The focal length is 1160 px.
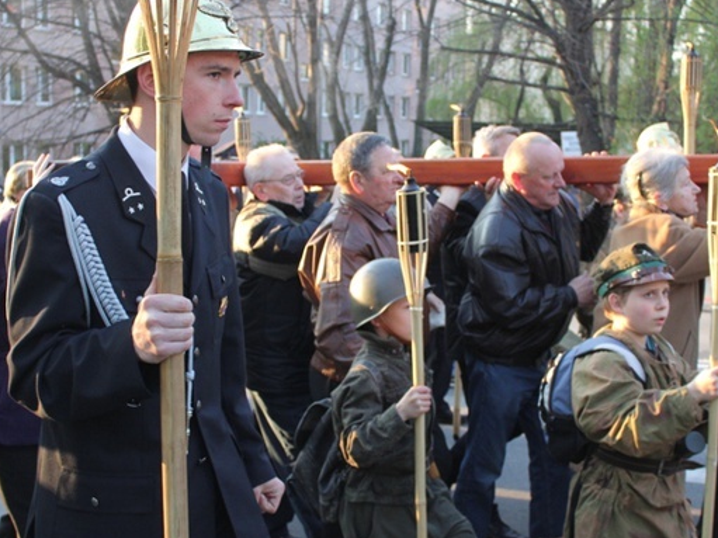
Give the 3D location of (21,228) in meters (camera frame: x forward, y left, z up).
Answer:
(2.55, 0.74, 0.09)

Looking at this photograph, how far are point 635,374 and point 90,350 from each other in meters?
2.13

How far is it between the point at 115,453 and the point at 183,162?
69 cm

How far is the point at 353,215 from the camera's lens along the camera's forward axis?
522cm

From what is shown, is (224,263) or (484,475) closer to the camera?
(224,263)

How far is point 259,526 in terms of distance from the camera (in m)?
2.78

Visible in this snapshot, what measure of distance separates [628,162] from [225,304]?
281 cm

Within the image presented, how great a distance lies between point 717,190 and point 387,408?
1.40 meters

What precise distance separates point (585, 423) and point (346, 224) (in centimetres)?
171

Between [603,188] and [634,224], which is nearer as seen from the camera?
[634,224]

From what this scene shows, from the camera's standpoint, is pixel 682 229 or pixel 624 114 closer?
pixel 682 229

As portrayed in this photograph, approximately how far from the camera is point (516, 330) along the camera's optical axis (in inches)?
206

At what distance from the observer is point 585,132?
1460cm

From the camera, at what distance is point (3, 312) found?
4.52m

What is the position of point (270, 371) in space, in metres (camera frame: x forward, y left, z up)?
(5.82, 0.45, -0.52)

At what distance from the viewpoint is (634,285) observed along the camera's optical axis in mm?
3956

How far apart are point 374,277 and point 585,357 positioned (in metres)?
0.82

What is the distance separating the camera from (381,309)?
13.8 feet

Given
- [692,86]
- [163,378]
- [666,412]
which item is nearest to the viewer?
[163,378]

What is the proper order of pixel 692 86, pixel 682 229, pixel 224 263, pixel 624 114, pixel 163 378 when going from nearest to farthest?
pixel 163 378 < pixel 224 263 < pixel 682 229 < pixel 692 86 < pixel 624 114

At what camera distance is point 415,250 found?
3995 mm

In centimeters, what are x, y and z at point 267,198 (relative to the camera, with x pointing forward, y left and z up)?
(602, 47, 37)

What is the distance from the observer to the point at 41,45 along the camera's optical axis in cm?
2852
